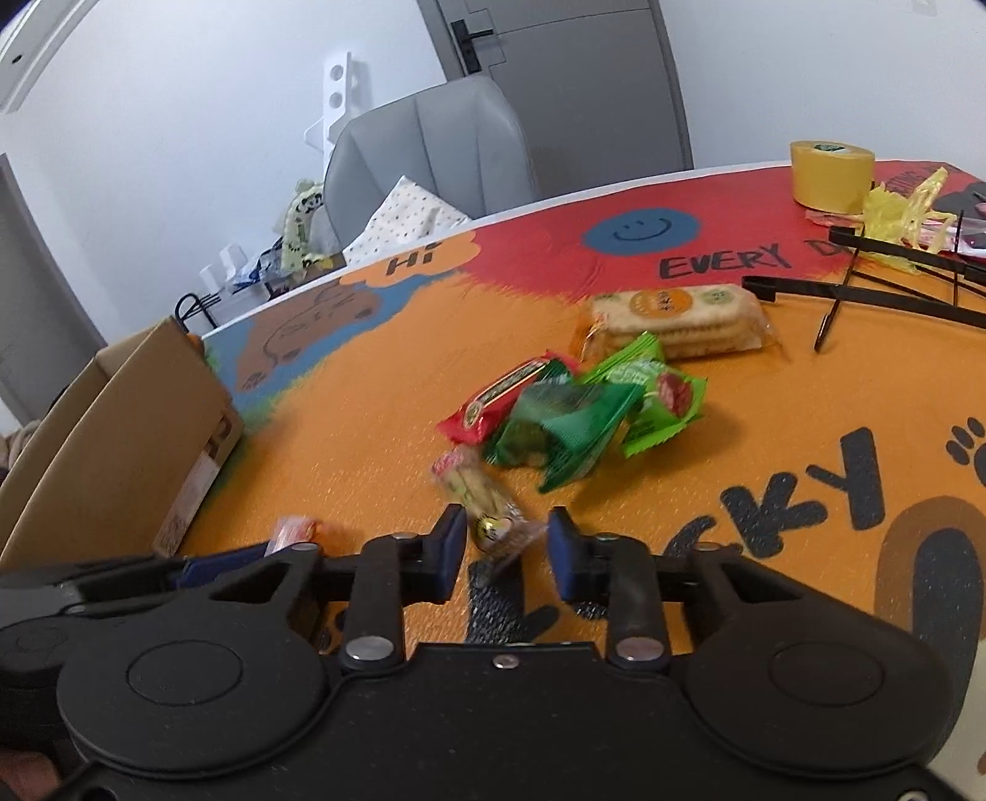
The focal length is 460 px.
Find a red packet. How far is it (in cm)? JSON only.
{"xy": [477, 418], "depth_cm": 20.3}
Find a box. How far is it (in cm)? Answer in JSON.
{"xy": [114, 474], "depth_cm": 18.1}
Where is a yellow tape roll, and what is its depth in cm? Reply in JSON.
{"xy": [833, 174], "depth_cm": 26.1}
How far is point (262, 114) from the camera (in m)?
1.443
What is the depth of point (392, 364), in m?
0.296
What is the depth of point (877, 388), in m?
0.164
